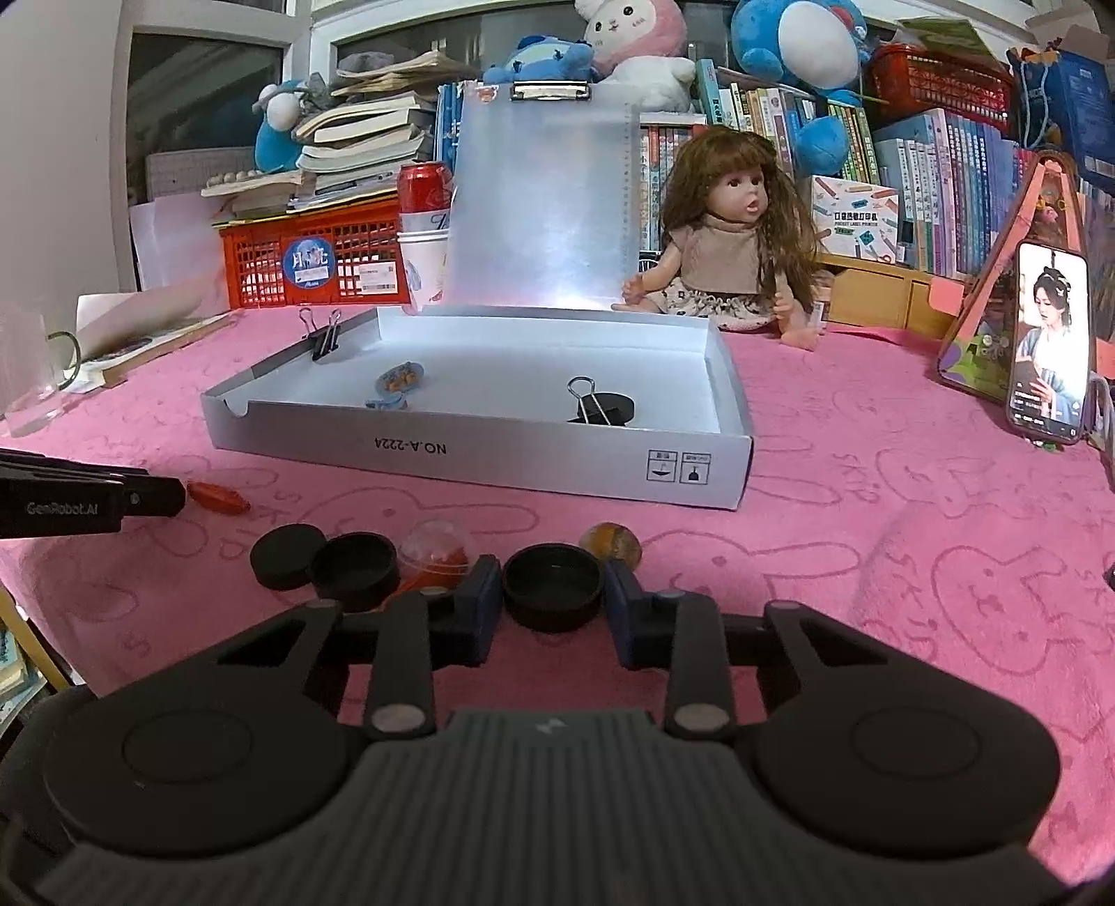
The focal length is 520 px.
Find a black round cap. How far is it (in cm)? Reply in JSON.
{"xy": [555, 582], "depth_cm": 15.9}
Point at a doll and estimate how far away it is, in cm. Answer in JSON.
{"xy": [725, 251], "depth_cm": 50.5}
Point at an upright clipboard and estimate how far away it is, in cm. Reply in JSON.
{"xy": [544, 203], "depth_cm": 56.8}
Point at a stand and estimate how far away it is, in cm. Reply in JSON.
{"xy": [985, 337], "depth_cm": 34.9}
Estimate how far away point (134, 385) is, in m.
0.403
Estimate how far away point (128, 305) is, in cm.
46.0
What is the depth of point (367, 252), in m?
0.659
